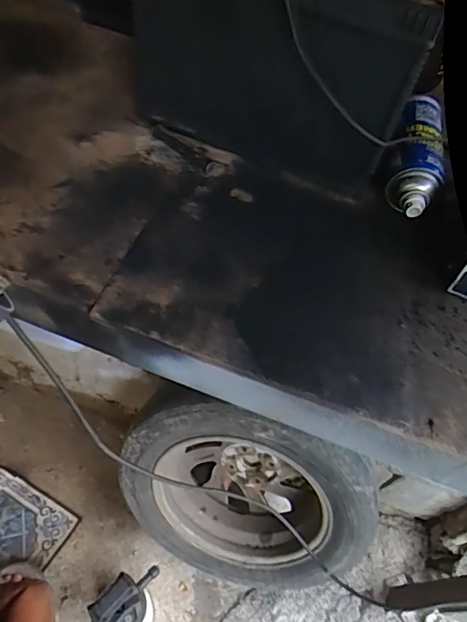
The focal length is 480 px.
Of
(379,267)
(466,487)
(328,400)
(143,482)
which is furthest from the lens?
(143,482)

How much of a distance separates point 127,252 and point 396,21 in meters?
0.328

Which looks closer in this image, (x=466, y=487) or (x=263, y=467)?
(x=466, y=487)

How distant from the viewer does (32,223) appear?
19.04 inches

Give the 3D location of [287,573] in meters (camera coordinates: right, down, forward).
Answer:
(0.123, 0.591, 1.080)

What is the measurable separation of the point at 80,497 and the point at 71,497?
0.025m

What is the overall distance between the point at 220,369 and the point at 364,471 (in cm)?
61.1

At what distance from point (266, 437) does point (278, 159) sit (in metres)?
0.508

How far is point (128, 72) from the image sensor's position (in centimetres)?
67.3

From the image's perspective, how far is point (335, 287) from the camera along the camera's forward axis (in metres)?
0.493

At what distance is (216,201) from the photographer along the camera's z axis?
1.793 ft

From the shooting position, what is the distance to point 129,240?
48.9cm

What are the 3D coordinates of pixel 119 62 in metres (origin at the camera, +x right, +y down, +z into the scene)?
(-0.164, -0.355, 0.686)

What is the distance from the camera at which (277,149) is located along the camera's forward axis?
1.936ft

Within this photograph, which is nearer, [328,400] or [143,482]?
[328,400]

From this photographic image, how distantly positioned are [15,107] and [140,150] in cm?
16.9

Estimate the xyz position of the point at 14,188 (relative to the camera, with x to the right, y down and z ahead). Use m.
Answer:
(-0.231, -0.129, 0.506)

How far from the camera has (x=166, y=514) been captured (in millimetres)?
1105

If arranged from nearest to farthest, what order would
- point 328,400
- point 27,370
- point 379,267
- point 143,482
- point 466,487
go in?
point 328,400
point 466,487
point 379,267
point 143,482
point 27,370

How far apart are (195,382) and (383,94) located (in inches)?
13.52

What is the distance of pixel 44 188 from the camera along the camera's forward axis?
512 mm

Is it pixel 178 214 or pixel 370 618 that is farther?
pixel 370 618

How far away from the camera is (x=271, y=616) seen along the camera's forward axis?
3.713 ft
